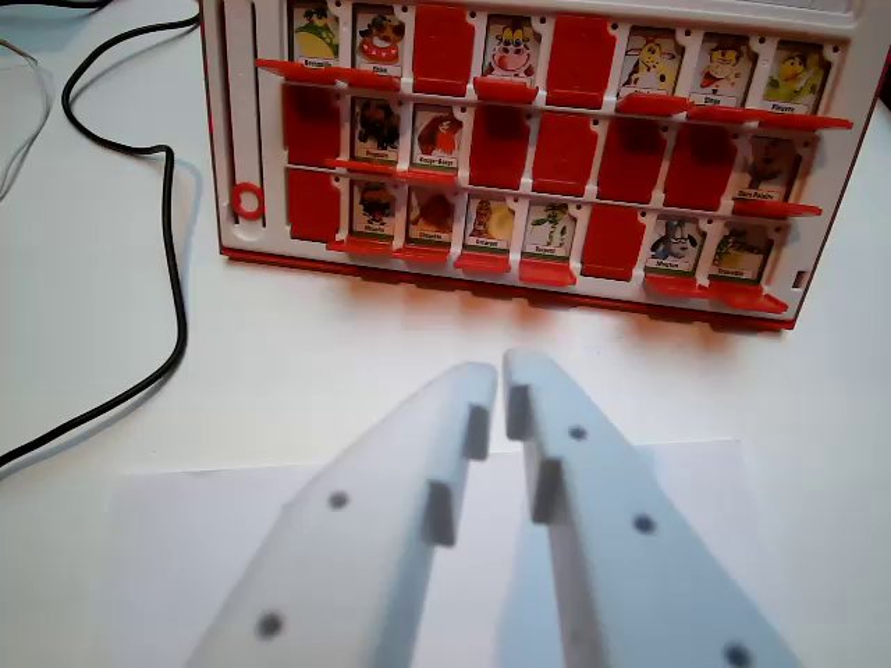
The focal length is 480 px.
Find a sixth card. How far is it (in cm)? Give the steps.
Pixel: (650, 63)
Opposite edges: (625, 60), (680, 68)
Size in the image = √((680 - 625)² + (68 - 60)²) = 56 px
Physical size ≈ 2.5 cm
Depth = focal length × physical size / size in the image = 480 × 2.5 / 56 = 21.4 cm
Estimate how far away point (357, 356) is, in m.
0.25
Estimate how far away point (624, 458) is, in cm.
7.6
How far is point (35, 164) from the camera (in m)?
0.32
